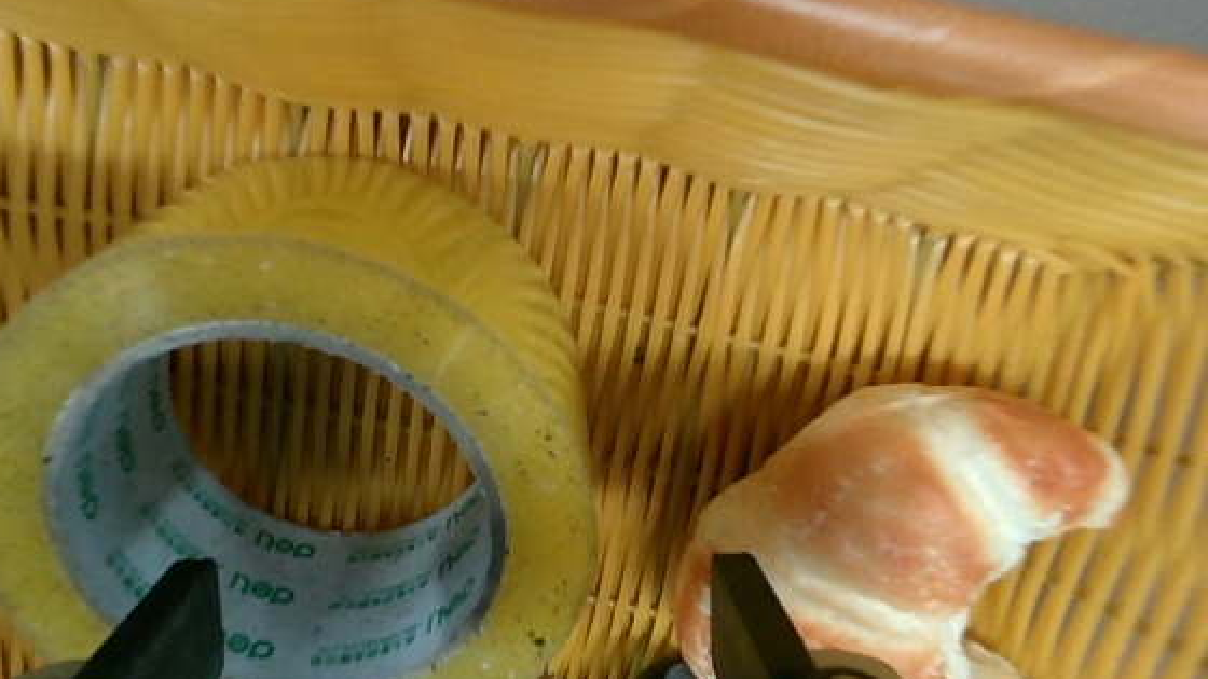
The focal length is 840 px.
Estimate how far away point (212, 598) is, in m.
0.15
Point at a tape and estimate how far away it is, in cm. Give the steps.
Location: (376, 643)
Edge pixels: (40, 652), (560, 309)
Size in the image = √((560 - 40)² + (652 - 309)²) = 623 px
Actual size ≈ 12.2 cm
Distance from the camera = focal length × actual size / size in the image = 840 × 12.2 / 623 = 16.4 cm
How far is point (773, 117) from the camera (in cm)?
12.9
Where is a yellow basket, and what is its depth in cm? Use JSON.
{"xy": [788, 186], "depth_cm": 16.2}
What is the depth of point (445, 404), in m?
0.14
